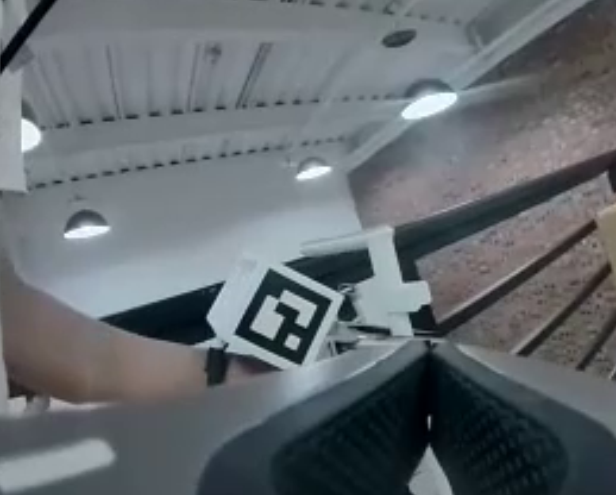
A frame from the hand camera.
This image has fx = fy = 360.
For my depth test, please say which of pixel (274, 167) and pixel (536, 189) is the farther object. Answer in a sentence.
Pixel (274, 167) is the more distant one.
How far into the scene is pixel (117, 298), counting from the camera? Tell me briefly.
Approximately 4.97 m.
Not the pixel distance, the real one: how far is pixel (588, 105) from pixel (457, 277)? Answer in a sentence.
They're about 2.63 m apart.
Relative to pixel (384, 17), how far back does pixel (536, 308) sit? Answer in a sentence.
The gap is 0.71 m.
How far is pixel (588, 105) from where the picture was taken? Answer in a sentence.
That's 2.28 m.
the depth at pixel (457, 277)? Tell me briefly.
Estimated at 4.29 m.
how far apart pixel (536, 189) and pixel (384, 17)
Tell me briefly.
Around 2.65 m, point to point.
